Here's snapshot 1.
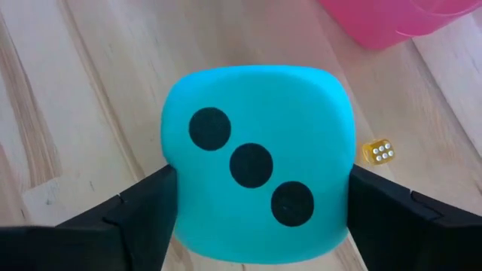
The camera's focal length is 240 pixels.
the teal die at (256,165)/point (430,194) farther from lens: point (430,194)
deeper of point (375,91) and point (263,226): point (375,91)
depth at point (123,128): 18 cm
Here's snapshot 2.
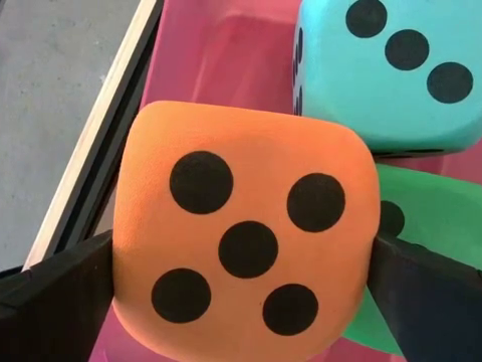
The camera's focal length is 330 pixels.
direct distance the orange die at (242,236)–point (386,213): 8 cm
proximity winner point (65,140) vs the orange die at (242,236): the orange die at (242,236)
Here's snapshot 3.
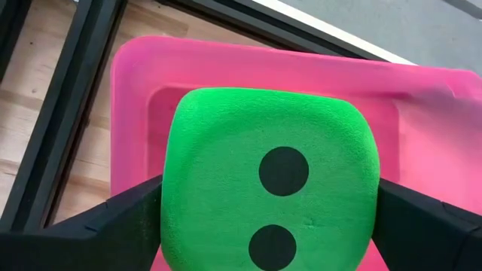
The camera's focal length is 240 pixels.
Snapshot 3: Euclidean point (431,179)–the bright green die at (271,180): 20 cm
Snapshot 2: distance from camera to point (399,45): 14 cm
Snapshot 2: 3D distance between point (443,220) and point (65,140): 119 cm
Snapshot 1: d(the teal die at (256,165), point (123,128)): 13 cm
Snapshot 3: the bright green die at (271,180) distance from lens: 8 cm
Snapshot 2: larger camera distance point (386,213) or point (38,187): point (38,187)
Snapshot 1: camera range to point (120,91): 18 cm
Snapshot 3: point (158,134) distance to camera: 18 cm
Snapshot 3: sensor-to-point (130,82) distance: 13 cm
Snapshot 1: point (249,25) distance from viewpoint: 17 cm
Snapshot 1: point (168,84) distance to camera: 18 cm
